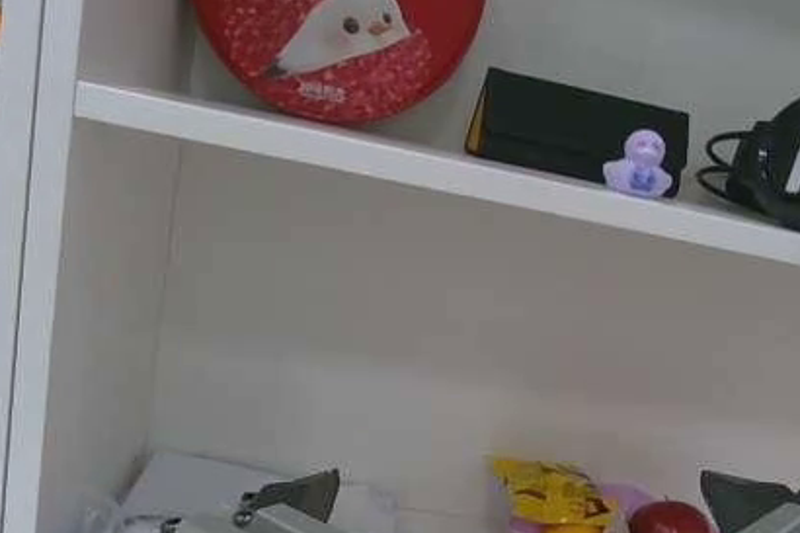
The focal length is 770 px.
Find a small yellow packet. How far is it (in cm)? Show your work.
Pixel: (553, 494)
Opposite edges: (506, 488), (611, 501)
Apparent size = sqrt((611 - 506)^2 + (501 - 488)^2) = 106 px
True size: about 9.4 cm
Distance from the camera = focal length * true size / apparent size = 770 * 9.4 / 106 = 68.3 cm
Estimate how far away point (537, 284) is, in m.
0.706
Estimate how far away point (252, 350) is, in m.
0.689
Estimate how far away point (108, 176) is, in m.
0.473
